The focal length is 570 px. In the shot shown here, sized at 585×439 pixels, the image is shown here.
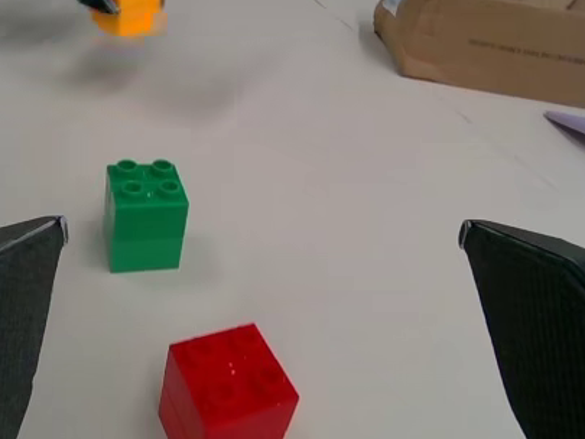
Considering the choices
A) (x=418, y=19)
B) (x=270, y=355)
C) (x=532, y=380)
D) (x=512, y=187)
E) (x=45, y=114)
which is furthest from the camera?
(x=418, y=19)

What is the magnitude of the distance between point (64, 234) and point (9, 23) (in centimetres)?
40.1

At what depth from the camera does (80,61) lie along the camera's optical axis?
0.397 metres

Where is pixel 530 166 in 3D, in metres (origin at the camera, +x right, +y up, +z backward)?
(0.171, 0.039, -0.430)

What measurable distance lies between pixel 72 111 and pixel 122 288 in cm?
15.1

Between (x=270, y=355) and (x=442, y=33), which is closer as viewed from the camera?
(x=270, y=355)

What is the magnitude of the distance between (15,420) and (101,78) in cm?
34.8

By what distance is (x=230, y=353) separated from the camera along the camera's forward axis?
18.2cm

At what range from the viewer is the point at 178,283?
25.1 centimetres

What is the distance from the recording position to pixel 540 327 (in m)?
0.082

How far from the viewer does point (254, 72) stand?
45.5cm

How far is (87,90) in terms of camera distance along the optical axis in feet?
1.199

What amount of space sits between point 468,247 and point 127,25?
0.986ft

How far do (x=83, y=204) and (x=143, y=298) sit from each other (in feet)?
0.231

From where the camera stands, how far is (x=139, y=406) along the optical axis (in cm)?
19.8

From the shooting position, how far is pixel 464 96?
517 mm

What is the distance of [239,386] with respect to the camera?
173mm

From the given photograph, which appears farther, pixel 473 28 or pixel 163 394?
pixel 473 28

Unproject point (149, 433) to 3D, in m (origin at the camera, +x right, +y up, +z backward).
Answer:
(-0.049, -0.073, -0.192)

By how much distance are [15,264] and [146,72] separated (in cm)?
35.7

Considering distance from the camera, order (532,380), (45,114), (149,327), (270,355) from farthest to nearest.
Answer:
1. (45,114)
2. (149,327)
3. (270,355)
4. (532,380)

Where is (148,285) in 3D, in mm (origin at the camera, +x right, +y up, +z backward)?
(-63, -29, -246)
